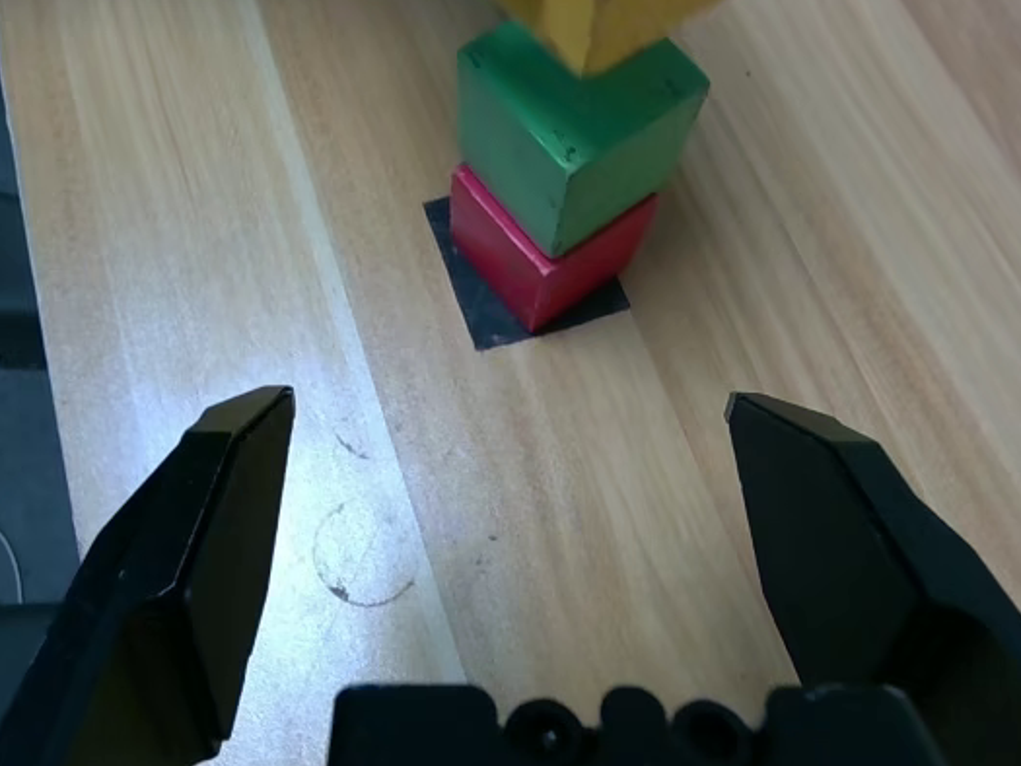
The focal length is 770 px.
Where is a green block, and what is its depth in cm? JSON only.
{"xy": [566, 146], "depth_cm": 15.5}
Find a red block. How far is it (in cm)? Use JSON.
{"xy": [531, 282], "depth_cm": 19.9}
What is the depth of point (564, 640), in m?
0.193
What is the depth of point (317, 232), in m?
0.237
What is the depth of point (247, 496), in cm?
10.2
